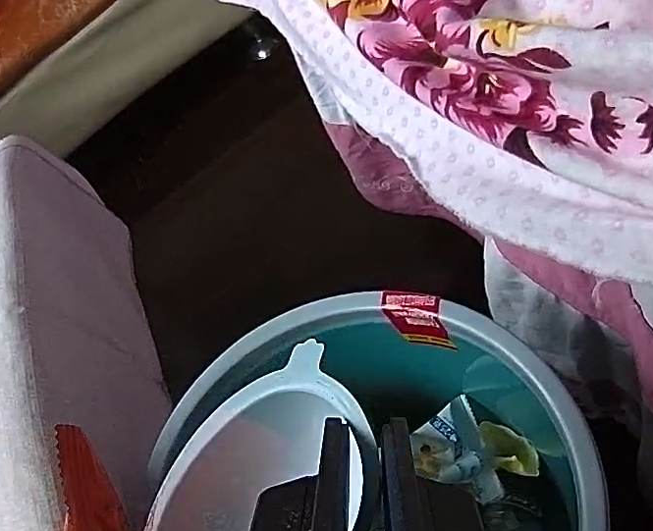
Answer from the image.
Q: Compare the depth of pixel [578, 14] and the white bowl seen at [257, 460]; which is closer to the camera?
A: The closer one is the white bowl seen at [257, 460].
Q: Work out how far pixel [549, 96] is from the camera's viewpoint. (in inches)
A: Looks like 8.1 inches.
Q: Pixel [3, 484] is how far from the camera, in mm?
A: The depth is 276 millimeters.
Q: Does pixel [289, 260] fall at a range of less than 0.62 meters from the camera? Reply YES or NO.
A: NO
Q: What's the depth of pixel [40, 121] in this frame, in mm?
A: Looks like 1072 millimeters.
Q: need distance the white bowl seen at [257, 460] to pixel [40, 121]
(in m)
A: I'd say 1.132 meters.
